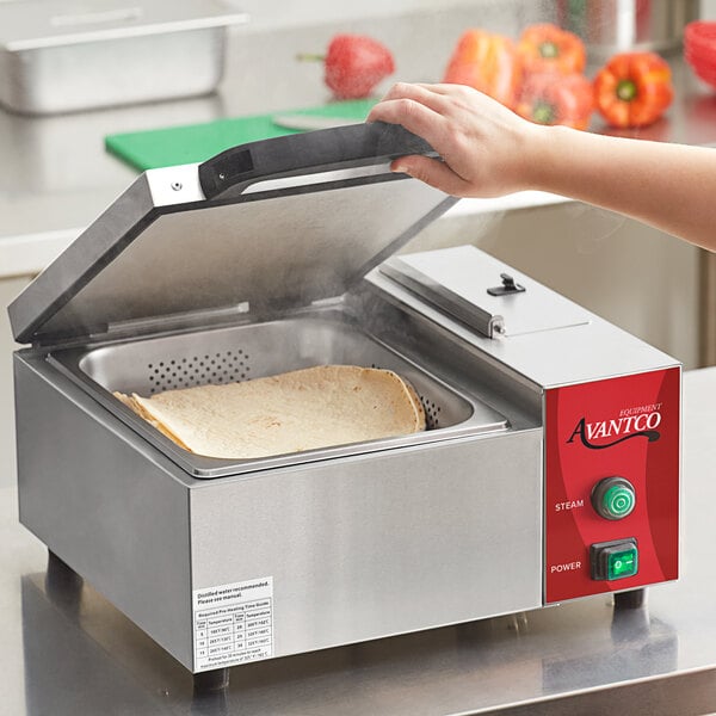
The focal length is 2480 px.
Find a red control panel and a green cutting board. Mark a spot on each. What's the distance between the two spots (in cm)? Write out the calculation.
Red control panel: pixel (611, 485), depth: about 191.4 cm
Green cutting board: pixel (215, 135), depth: about 306.2 cm
Offset across the image: about 52.7 cm
Depth offset = 306.2 - 191.4 = 114.8 cm
Total distance = sqrt(offset across the image^2 + depth offset^2) = sqrt(52.7^2 + 114.8^2) = 126.3 cm
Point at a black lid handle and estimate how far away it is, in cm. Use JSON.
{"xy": [307, 155], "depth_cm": 183.7}
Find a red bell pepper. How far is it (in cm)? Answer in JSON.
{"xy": [353, 65], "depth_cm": 323.1}
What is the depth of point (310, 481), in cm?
182.1
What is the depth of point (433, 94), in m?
1.900
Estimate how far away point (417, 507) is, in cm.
185.9
